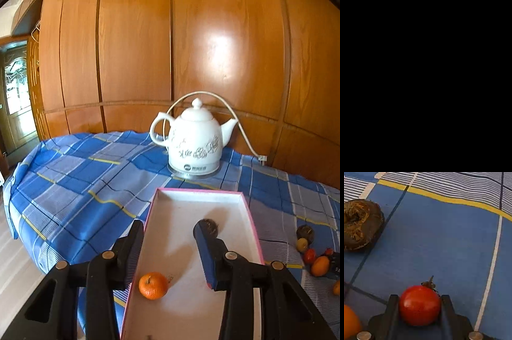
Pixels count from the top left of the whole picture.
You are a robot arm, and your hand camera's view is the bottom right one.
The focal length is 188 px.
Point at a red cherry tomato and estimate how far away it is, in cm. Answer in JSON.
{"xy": [419, 305], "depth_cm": 10.5}
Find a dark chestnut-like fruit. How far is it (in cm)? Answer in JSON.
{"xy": [356, 228], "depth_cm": 13.2}
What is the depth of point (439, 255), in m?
0.144
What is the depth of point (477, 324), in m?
0.116
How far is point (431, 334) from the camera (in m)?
0.114
